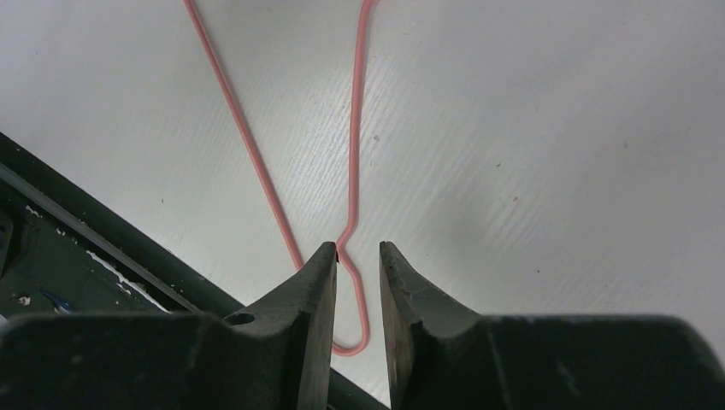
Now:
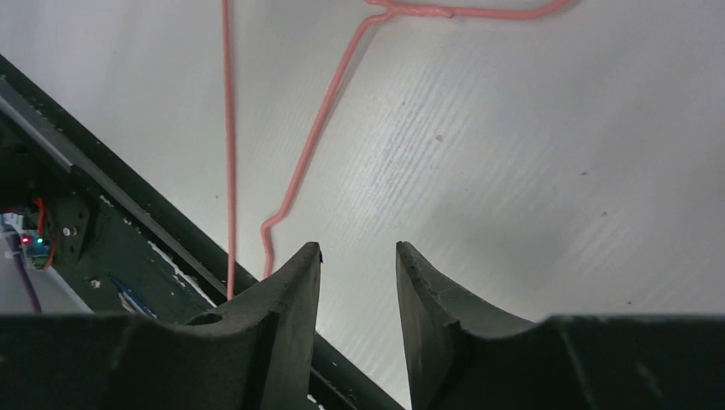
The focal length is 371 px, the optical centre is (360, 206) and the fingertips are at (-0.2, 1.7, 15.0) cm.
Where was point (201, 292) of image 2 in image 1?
[149, 298]
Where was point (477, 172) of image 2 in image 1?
[411, 168]
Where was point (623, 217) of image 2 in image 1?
[530, 200]
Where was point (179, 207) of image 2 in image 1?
[119, 214]
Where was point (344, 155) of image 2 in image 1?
[289, 155]
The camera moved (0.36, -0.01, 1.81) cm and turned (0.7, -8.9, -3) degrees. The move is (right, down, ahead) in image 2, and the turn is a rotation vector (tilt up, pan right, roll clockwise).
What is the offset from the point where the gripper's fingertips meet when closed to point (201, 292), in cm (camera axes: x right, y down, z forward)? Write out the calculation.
Match in image 1: (149, 298)
Lens distortion: small
Corrected for the turn = (149, 298) rotated by (-0.7, 8.9, 3) degrees = (215, 287)
Shift in x = 215 - 201 = 14 px
Pixels from centre = 215 - 360 = -145 px
Depth = (focal length * move right - pixels from centre * move ahead) / shift = (371 * 0.36 - (-145) * 1.81) / 14 = (133.56 - (-262.45)) / 14 = 396.01 / 14 = 28.3 cm
Right of the camera = (x - centre x) * depth / focal length = (201 - 360) * 28.3 / 371 = -12.1 cm
Down from the camera = (y - centre y) * depth / focal length = (292 - 206) * 28.3 / 371 = 6.6 cm
From the fingertips = (right, down, depth) - fingertips = (-12.1, 6.6, 28.3) - (-0.2, 1.7, 15.0) = (-11.9, 4.9, 13.3) cm
Would closing now pinch that exact spot? no
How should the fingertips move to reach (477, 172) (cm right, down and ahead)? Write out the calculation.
Match in image 1: (411, 168)
Lens distortion: small
Corrected for the turn = (411, 168) rotated by (-0.7, 8.9, 3) degrees = (473, 176)
Shift in x = 473 - 477 = -4 px, too small to triangulate
Estimated depth: about 18.9 cm
Right of the camera = (x - centre x) * depth / focal length = (477 - 360) * 18.9 / 371 = 6.0 cm
Down from the camera = (y - centre y) * depth / focal length = (172 - 206) * 18.9 / 371 = -1.7 cm
From the fingertips = (right, down, depth) - fingertips = (6.0, -1.7, 18.9) - (-0.2, 1.7, 15.0) = (6.2, -3.4, 3.9) cm
Would closing now pinch that exact spot? no
